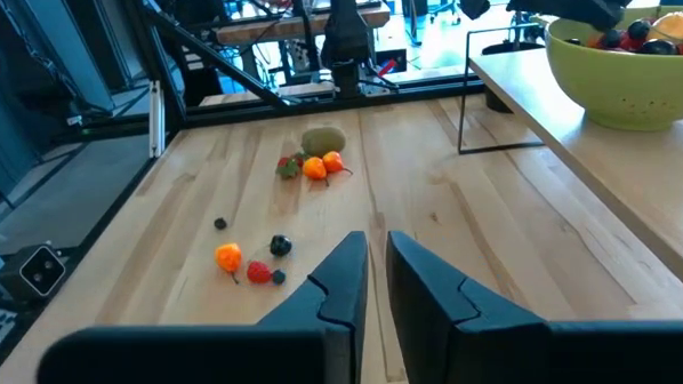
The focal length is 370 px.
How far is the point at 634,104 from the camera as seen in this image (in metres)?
0.252

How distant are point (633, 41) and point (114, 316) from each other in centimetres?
53.6

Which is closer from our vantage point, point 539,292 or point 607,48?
point 607,48

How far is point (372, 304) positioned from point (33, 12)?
3545mm

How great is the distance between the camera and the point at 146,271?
1.440 feet

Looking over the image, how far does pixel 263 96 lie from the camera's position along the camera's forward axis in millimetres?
747

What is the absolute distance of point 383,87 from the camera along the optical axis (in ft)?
2.546

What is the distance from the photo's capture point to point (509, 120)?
0.638 metres

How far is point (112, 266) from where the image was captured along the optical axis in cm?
45.3

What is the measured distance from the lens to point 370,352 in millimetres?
320

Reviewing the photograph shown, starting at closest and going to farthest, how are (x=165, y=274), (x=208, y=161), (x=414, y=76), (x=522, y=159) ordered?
1. (x=165, y=274)
2. (x=522, y=159)
3. (x=208, y=161)
4. (x=414, y=76)

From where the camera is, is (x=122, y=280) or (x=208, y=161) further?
(x=208, y=161)

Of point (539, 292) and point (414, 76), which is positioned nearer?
point (539, 292)

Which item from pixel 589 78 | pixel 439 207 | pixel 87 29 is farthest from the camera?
pixel 87 29

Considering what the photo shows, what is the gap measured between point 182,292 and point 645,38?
1.587 feet

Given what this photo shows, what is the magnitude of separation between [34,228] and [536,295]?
0.683 metres

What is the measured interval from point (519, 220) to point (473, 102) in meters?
0.355

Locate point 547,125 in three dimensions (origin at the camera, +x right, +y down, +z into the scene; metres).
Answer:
(0.174, -0.056, 0.307)

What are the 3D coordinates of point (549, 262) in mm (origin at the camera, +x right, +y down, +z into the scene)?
(215, 72, 375)

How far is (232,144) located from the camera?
692 millimetres

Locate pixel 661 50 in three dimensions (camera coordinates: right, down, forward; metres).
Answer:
(0.227, -0.100, 0.254)

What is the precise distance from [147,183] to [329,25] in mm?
421

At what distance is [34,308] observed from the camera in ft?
1.341
